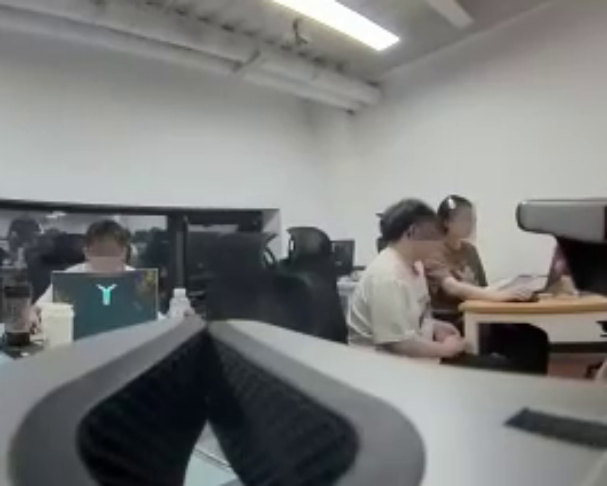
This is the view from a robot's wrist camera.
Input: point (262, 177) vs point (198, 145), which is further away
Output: Point (262, 177).
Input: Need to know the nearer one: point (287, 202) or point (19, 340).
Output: Point (19, 340).
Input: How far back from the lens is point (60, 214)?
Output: 1.94 m.
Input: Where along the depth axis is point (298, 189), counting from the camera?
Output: 3.50 m.
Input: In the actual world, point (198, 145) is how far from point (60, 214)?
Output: 1.23 m.
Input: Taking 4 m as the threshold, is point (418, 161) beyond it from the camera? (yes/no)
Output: No.
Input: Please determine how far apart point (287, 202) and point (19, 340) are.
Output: 2.76 m.
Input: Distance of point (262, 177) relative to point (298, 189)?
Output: 0.48 m.
